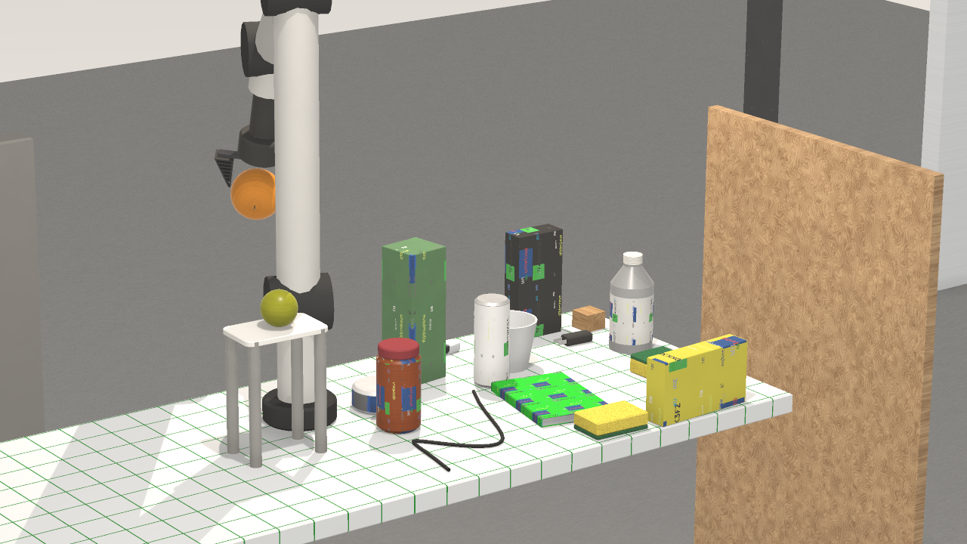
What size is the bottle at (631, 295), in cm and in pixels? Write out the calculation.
Actual size: about 16.0 cm
Endpoints: (630, 354), (632, 252)
Apparent size = sqrt((632 - 630)^2 + (354 - 252)^2) = 102 px
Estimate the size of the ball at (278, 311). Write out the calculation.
Actual size: about 5.1 cm
Endpoints: (278, 289), (278, 326)
Apparent size = 326 - 289 = 37 px
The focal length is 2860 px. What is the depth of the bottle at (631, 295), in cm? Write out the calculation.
Depth = focal length * actual size / apparent size = 2860 * 16.0 / 102 = 448.6 cm
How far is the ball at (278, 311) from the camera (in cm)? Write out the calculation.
Depth = focal length * actual size / apparent size = 2860 * 5.1 / 37 = 394.2 cm
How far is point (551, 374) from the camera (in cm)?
430.3
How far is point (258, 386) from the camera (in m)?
3.93
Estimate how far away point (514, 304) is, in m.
4.48
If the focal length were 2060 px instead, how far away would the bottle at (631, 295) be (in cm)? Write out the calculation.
Depth = focal length * actual size / apparent size = 2060 * 16.0 / 102 = 323.1 cm
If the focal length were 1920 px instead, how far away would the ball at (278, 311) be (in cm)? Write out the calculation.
Depth = focal length * actual size / apparent size = 1920 * 5.1 / 37 = 264.6 cm
